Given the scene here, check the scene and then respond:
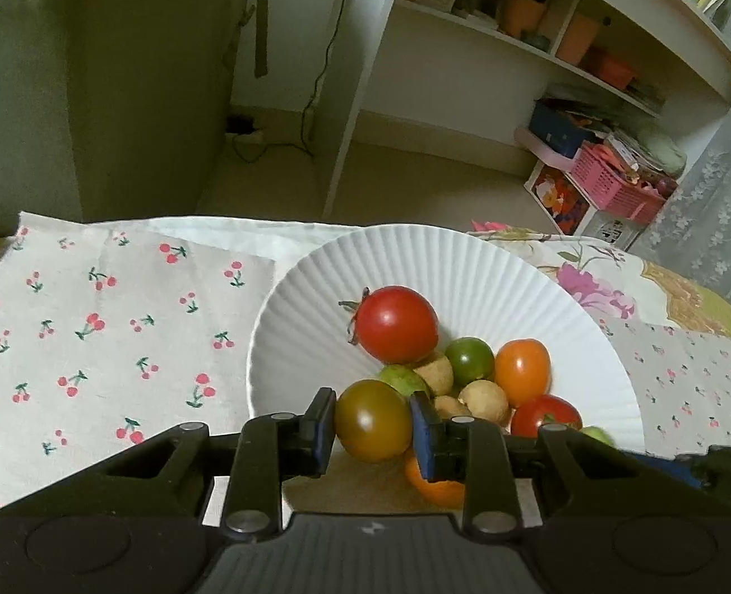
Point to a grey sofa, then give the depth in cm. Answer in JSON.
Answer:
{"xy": [77, 61], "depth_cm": 15.6}

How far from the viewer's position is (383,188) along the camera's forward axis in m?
1.015

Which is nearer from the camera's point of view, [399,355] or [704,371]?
[399,355]

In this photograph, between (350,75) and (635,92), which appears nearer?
(350,75)

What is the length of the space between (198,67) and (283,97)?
612mm

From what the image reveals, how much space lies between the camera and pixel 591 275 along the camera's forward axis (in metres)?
0.361

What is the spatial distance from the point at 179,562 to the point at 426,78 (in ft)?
3.918

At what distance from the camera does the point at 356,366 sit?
0.203m

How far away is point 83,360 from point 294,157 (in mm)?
897

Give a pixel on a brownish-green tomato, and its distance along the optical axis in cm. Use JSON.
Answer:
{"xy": [374, 420], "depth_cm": 13.5}

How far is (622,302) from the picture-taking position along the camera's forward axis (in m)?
0.355

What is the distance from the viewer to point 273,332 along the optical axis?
177 millimetres

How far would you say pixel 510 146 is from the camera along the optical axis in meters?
1.233

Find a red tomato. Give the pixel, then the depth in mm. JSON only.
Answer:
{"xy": [396, 324], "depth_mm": 188}

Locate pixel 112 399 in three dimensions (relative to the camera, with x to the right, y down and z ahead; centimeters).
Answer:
(-12.3, 4.9, 17.1)

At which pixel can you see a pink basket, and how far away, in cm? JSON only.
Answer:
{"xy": [615, 184], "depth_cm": 90.7}

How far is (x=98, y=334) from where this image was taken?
191 millimetres

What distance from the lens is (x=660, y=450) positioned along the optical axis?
0.240 meters

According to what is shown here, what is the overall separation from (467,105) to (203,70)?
2.914ft

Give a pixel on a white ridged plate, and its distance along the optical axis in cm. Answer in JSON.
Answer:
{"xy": [441, 268], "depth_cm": 24.9}

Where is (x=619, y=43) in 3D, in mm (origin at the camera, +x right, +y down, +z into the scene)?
(775, -784, 927)

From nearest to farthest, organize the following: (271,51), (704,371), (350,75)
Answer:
(704,371) < (350,75) < (271,51)
